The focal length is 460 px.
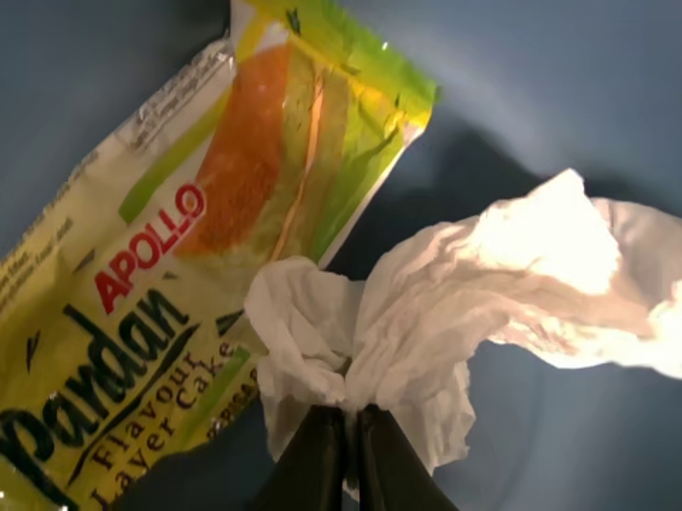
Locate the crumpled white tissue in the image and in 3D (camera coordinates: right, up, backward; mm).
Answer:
(512, 284), at (36, -6, -98)

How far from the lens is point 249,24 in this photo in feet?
0.324

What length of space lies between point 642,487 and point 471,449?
0.152 ft

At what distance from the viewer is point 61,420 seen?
0.086m

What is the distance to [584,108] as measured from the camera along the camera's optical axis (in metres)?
0.099

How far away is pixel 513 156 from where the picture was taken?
0.366 feet

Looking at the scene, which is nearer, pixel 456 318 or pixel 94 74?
pixel 456 318

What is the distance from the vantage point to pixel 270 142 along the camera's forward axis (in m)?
0.100

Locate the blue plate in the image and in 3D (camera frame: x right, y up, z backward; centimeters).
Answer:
(625, 85), at (5.8, 3.5, -9.3)

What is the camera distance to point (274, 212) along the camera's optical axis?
10.0 centimetres

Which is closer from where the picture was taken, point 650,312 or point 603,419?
point 650,312

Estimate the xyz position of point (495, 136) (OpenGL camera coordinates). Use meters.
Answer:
(0.037, 0.029, -0.111)

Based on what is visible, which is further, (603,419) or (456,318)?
(603,419)

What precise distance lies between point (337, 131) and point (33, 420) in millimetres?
81

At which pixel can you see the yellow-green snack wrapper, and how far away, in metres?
(157, 270), 0.094 metres

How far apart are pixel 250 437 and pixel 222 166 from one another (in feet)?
0.198

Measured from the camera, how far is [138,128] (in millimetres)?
93

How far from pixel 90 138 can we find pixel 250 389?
7.1cm

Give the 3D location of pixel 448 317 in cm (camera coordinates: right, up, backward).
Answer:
(2.1, -1.2, -9.2)

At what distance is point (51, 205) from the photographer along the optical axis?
8.5cm
